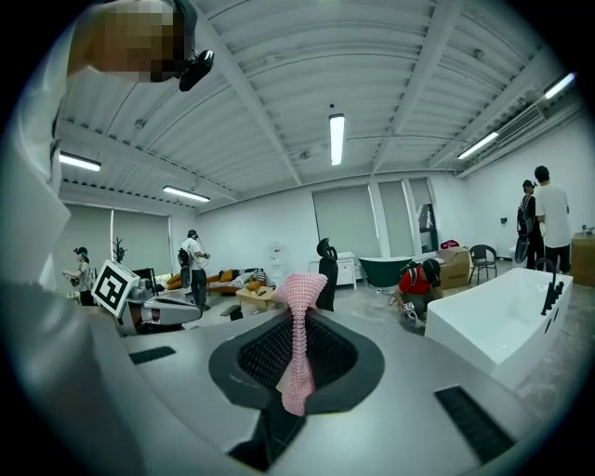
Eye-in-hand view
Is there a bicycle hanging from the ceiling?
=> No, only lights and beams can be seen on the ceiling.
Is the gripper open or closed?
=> Closed on pink fabric
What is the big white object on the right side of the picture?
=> A white bathtub
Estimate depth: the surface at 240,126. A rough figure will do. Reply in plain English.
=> Around 5 ft.
